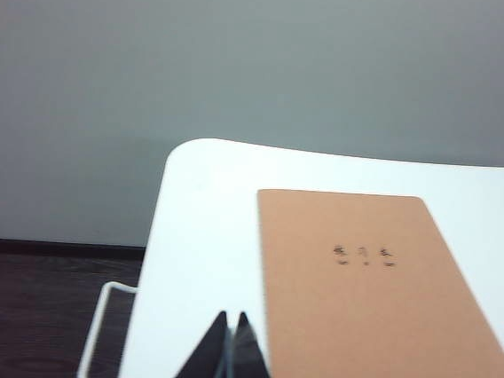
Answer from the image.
How far forward must the end effector still travel before its fingertips come level with the notebook at (370, 298)?
(A) 8.8cm
(B) 33.6cm
(C) 4.5cm
(D) 17.2cm
Answer: (D)
Does the notebook at (370, 298) lie left or right of the jaws?
(A) left
(B) right
Answer: (B)
